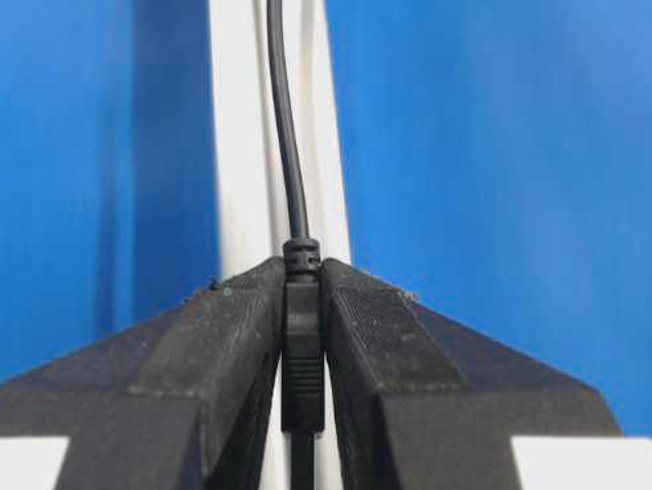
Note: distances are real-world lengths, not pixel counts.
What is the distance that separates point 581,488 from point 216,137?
0.496 feet

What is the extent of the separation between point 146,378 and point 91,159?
0.507 feet

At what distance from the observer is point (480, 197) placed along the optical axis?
9.22 inches

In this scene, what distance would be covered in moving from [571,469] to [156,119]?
184mm

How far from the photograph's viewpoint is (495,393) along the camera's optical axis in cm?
7.5

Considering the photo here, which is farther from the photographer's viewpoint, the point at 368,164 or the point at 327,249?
the point at 368,164

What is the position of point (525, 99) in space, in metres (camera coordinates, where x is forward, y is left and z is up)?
(0.251, -0.059, 0.043)

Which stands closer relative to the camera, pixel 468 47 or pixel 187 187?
pixel 187 187

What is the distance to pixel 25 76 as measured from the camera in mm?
231

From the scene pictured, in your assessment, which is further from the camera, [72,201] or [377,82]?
[377,82]

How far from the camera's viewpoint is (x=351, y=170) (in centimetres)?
23.2

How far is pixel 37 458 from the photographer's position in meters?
0.066

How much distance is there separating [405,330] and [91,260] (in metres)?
0.130

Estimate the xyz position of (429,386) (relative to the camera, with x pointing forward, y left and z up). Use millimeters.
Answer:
(78, -10, -13)

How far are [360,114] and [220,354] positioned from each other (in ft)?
0.526

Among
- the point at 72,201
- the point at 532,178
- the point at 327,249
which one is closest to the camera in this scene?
the point at 327,249

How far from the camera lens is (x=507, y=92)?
251 millimetres

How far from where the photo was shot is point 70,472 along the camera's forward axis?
0.212 feet

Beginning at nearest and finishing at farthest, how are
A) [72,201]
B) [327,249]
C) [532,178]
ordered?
1. [327,249]
2. [72,201]
3. [532,178]

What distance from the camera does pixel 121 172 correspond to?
0.222 m

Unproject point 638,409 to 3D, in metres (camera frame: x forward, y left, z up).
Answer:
(0.215, -0.079, -0.042)

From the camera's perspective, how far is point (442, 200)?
0.232m
